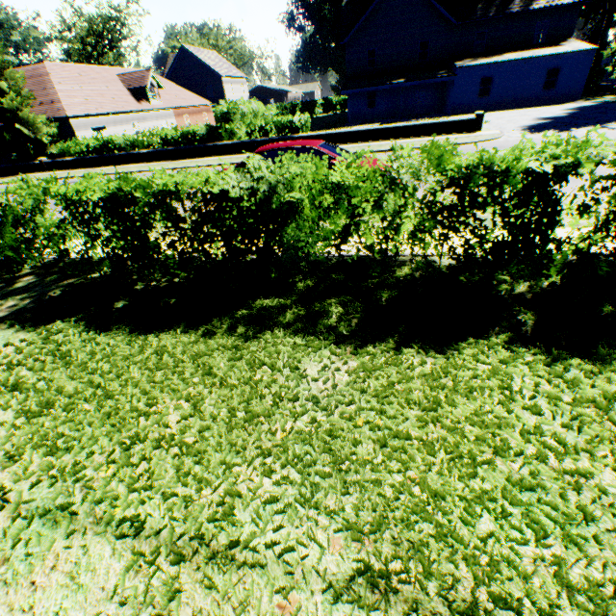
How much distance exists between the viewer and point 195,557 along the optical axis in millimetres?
2127

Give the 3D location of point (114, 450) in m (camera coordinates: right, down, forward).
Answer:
(-1.80, 1.33, 2.86)

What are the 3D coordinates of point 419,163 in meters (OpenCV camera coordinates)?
(1.41, -1.84, 3.91)

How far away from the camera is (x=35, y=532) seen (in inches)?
91.0

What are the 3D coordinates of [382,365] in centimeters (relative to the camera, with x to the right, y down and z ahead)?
(81, 62, 334)

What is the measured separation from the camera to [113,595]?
1983 millimetres

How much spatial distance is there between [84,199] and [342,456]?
5.13m

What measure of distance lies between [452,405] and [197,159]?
21.8 metres

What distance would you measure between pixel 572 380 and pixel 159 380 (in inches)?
169

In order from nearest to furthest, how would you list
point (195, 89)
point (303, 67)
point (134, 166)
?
point (134, 166)
point (195, 89)
point (303, 67)

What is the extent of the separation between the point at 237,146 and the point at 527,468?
21751mm

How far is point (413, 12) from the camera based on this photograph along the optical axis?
28859 mm

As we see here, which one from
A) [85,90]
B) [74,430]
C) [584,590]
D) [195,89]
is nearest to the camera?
[584,590]

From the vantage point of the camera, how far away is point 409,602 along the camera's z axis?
1.83 metres

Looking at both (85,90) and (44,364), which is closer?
(44,364)

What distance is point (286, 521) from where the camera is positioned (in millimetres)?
2252

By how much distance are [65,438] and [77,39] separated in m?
61.7

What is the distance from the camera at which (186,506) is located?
2.37 meters

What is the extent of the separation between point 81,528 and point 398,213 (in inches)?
187

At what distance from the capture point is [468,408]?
281cm

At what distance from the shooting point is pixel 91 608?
1956mm

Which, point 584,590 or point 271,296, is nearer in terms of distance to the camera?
point 584,590
